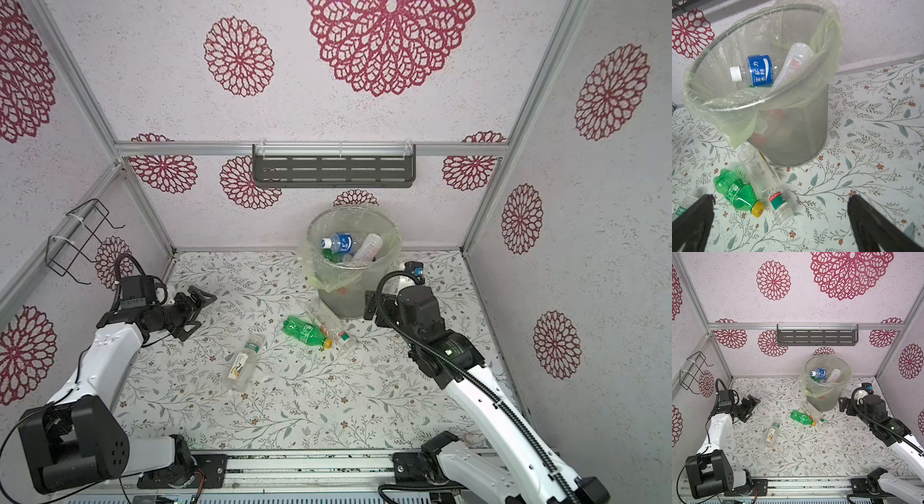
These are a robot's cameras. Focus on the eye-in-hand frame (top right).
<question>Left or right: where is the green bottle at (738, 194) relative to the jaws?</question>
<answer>Left</answer>
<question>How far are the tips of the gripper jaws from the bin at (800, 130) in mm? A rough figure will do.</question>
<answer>173 millimetres</answer>
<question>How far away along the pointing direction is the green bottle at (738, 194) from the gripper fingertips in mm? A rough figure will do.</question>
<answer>174 millimetres</answer>
